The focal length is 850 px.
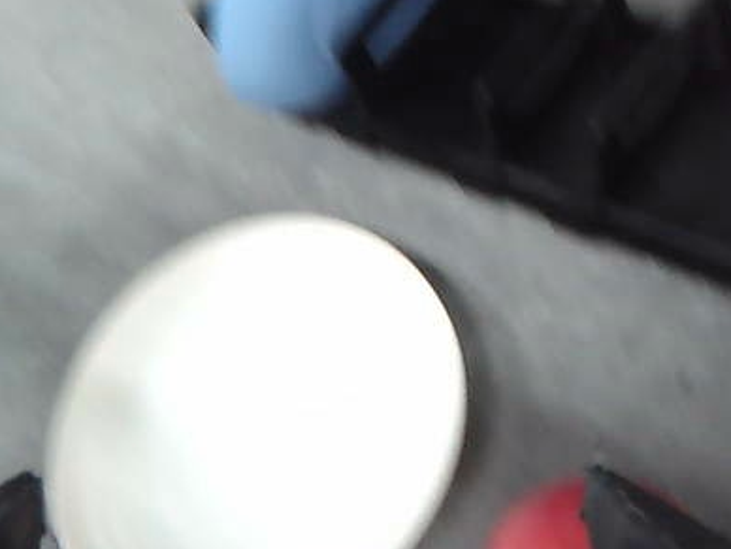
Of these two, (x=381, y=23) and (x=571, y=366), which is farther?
(x=381, y=23)

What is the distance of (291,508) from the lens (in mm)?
372

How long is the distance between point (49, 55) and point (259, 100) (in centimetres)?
27.7

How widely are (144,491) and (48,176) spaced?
24.4 cm

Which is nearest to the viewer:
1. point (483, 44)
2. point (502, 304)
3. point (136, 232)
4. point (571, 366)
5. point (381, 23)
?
point (571, 366)

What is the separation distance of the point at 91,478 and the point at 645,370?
25.5cm

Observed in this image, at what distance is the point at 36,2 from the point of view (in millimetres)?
646

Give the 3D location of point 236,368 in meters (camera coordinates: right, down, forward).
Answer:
(-0.064, 0.047, 0.417)

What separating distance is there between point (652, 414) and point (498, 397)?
0.06 meters

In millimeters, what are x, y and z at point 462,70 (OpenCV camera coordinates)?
(50, -106, 453)

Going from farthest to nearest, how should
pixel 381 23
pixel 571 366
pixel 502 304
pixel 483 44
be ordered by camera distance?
pixel 483 44 → pixel 381 23 → pixel 502 304 → pixel 571 366

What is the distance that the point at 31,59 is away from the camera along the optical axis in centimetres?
61.1

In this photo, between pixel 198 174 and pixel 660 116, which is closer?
pixel 660 116

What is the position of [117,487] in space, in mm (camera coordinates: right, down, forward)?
(-118, 101, 397)

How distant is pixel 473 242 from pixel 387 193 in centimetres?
5.8

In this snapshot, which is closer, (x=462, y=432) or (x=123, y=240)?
(x=462, y=432)

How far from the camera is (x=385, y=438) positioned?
372 mm

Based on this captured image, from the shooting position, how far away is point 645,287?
0.37 meters

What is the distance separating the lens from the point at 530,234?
40.3 cm

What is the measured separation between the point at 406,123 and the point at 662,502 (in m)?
0.34

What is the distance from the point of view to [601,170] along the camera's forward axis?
35.9 cm

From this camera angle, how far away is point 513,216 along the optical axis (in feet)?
1.35

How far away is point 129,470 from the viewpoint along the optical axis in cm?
40.2
